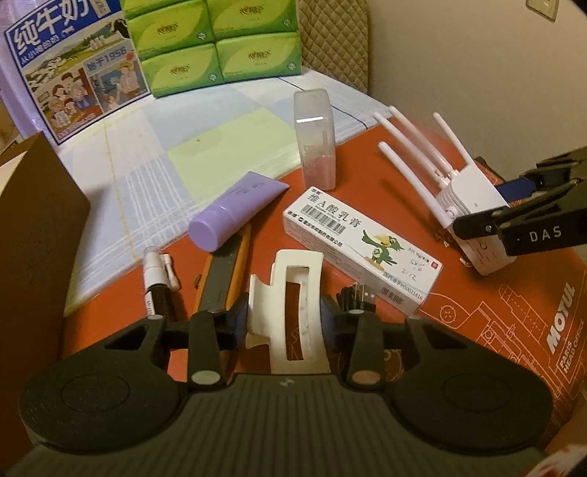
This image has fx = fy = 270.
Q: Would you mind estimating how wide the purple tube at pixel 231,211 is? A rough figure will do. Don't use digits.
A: three centimetres
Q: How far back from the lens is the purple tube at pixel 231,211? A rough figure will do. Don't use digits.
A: twenty centimetres
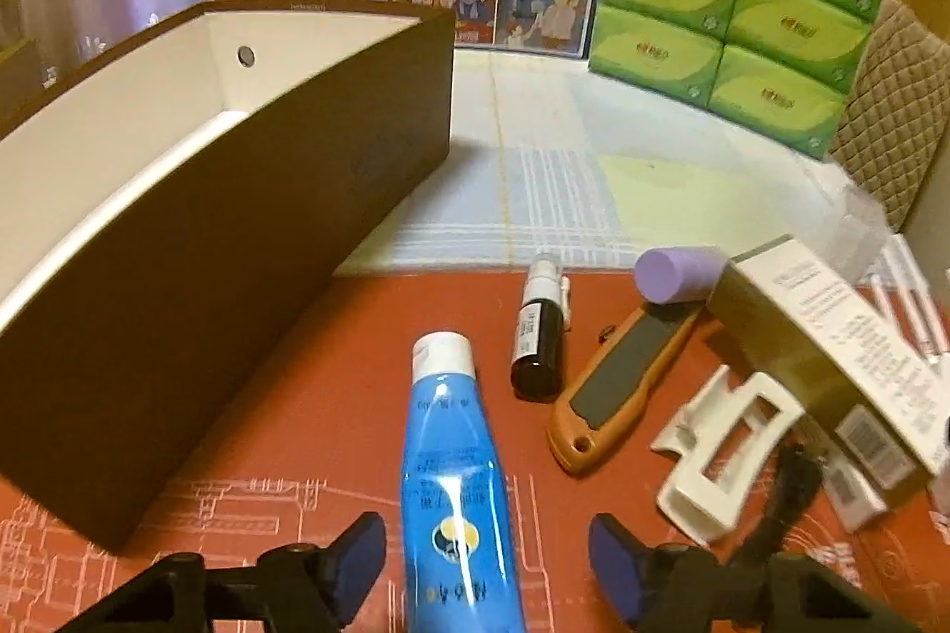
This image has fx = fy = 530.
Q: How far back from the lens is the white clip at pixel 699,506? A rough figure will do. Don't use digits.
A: nineteen centimetres
